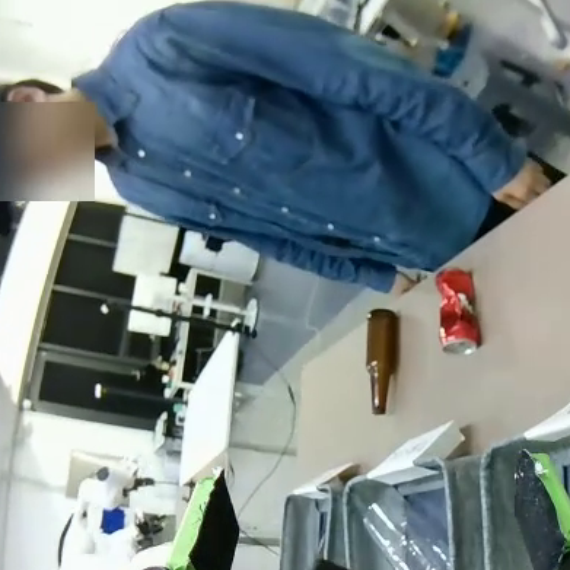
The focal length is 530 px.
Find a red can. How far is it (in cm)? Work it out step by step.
Location: (458, 309)
Endpoints: (451, 268), (462, 353)
Apparent size = √((462 − 451)² + (353 − 268)²) = 86 px
True size ≈ 13.1 cm
Distance from the camera = focal length × true size / apparent size = 530 × 13.1 / 86 = 80.7 cm
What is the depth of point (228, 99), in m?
0.665
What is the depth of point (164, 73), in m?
0.642
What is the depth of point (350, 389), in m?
1.105
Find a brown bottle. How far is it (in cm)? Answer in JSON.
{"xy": [379, 360], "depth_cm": 92.5}
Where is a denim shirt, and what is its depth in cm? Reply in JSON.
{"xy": [309, 140], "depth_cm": 71.8}
